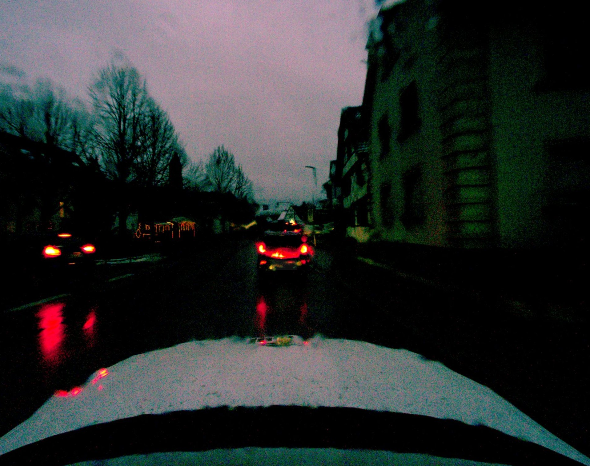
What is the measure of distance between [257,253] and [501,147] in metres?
6.31

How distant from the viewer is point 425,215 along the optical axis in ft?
27.9

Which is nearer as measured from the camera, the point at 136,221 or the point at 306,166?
the point at 306,166

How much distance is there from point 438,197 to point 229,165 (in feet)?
109

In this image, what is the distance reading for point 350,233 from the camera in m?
20.9

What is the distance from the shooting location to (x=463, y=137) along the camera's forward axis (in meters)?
6.79

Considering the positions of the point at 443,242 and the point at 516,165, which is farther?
the point at 443,242

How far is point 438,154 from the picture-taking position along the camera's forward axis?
7.65 meters

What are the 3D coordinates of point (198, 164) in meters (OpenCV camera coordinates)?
(-8.23, -5.77, 24.56)

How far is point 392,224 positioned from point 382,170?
237 centimetres

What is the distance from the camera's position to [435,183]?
25.9 feet

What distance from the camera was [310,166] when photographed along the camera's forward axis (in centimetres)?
2365

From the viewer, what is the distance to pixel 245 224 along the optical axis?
6179 cm

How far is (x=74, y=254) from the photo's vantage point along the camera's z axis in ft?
24.6

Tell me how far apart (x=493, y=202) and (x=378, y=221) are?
21.3 ft

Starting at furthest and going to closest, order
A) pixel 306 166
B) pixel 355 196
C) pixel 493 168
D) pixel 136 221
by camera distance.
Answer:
1. pixel 136 221
2. pixel 306 166
3. pixel 355 196
4. pixel 493 168

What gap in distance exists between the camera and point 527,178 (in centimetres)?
682

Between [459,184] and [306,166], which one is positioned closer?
[459,184]

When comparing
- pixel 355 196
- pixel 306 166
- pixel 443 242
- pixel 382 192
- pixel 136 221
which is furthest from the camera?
pixel 136 221

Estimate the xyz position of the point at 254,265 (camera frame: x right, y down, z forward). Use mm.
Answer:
(-1180, 930, 8535)

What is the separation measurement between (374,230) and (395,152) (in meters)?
3.98

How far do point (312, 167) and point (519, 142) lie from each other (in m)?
17.6

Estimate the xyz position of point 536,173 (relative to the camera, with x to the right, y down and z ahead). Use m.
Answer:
(5.08, -1.24, 6.81)
